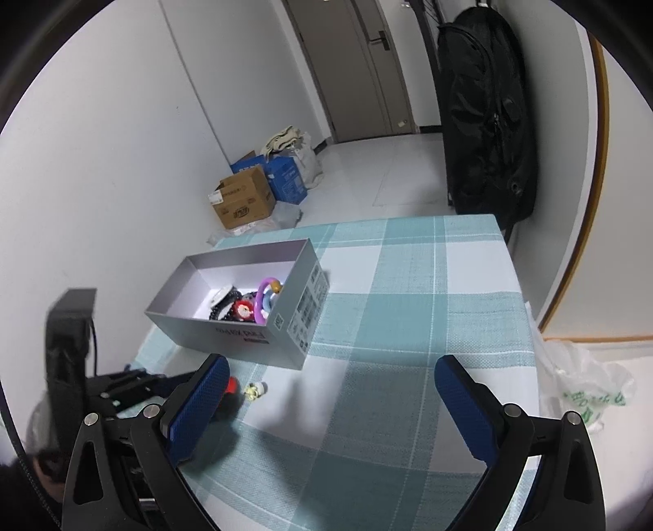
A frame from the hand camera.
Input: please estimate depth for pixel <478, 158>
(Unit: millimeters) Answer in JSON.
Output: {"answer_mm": 329}
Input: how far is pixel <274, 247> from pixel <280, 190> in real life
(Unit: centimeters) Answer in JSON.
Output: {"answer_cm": 113}
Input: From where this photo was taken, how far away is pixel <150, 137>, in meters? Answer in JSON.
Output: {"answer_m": 0.74}
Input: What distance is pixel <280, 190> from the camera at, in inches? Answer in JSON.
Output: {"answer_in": 49}
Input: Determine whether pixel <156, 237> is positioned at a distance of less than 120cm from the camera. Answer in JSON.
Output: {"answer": true}
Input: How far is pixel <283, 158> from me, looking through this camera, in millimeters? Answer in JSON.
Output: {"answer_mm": 1302}
